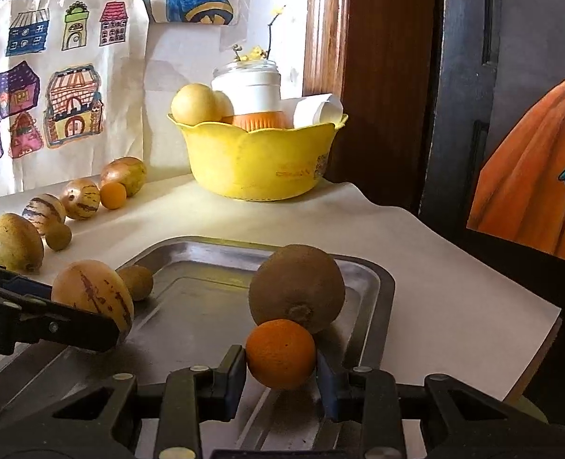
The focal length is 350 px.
distance from camera to the point at column 216, row 341 (mm) = 200
depth of the point at column 262, row 161 (mm) = 361
sensor-to-point at column 459, row 390 distance (mm) = 74
estimated depth of the point at column 152, row 367 (mm) = 177
greater camera distance (the point at column 398, row 251, the point at column 105, row 191) = point at column 105, row 191
depth reading for the point at column 248, row 92 (mm) = 371
real distance the point at column 398, row 251 to the point at column 216, row 341 (mm) = 196
